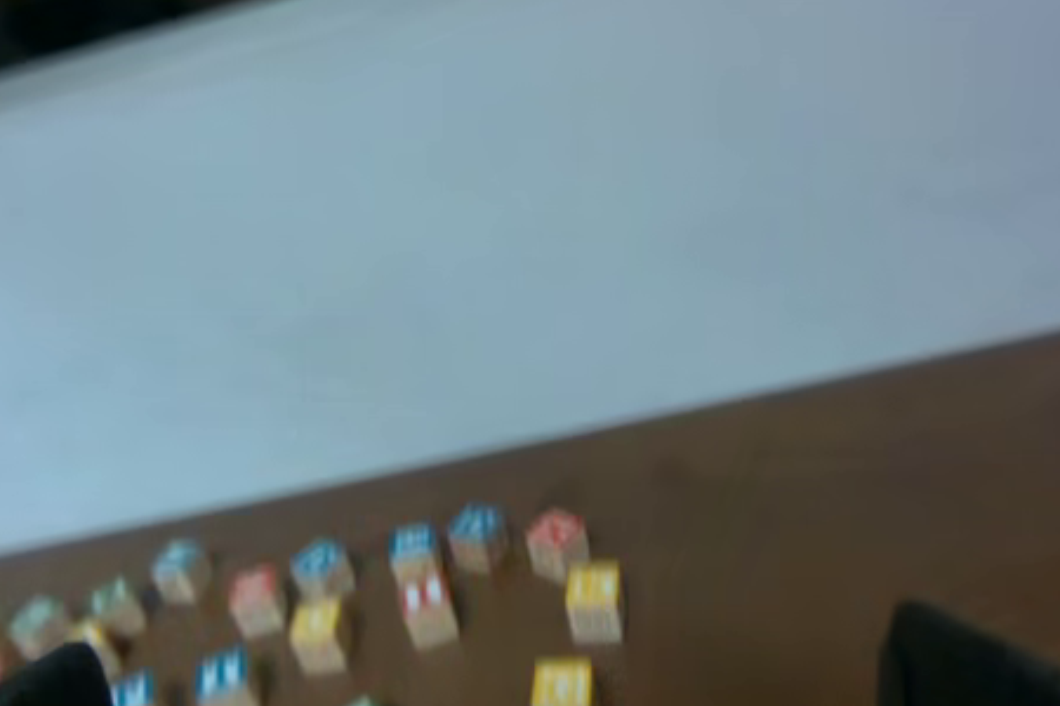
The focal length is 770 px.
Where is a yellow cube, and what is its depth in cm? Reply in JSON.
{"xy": [597, 615], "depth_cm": 45.2}
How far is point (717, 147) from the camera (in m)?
0.562
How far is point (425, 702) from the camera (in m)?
0.453
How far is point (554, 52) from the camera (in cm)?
52.8
